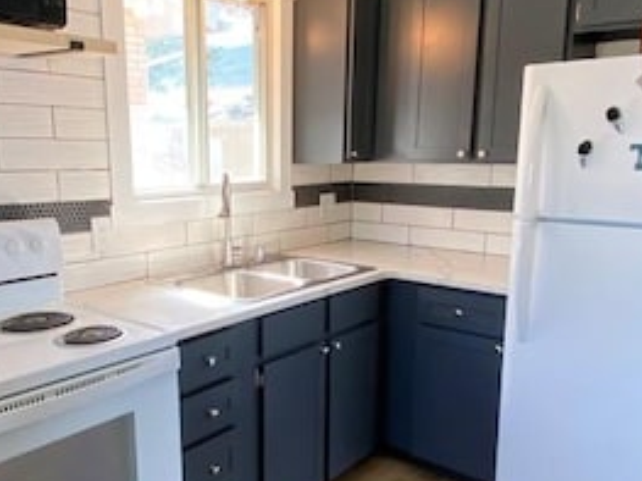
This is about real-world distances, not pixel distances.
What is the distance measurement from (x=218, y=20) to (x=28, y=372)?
1.89 m

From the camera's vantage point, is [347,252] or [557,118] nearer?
[557,118]

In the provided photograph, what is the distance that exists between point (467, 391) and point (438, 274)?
48cm

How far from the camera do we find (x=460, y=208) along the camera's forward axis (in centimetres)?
314

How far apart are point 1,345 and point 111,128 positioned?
940 millimetres

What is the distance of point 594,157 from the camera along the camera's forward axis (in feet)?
6.92

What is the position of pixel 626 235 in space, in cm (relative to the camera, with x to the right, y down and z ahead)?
(92, -1, 208)

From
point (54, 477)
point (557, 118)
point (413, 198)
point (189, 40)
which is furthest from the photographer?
point (413, 198)

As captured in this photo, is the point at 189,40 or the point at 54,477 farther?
the point at 189,40

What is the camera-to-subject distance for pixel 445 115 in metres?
2.94

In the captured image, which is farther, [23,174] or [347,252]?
[347,252]

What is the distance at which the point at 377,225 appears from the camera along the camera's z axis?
3453 millimetres

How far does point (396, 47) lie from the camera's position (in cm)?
308

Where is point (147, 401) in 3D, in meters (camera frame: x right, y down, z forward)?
(-0.47, 0.44, 1.71)

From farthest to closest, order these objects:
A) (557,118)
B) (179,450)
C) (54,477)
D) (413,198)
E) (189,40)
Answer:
(413,198) > (189,40) > (557,118) > (179,450) > (54,477)

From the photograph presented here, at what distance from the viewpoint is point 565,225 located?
2191 millimetres

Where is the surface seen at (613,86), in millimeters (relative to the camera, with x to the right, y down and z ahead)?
(865, -449, 2052)

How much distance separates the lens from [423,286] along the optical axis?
2.67 metres

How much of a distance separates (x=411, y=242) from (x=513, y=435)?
1.20 meters

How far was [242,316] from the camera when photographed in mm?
2047

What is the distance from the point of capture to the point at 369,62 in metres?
3.09

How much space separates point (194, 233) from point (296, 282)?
0.47 metres

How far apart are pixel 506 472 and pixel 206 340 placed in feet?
4.12
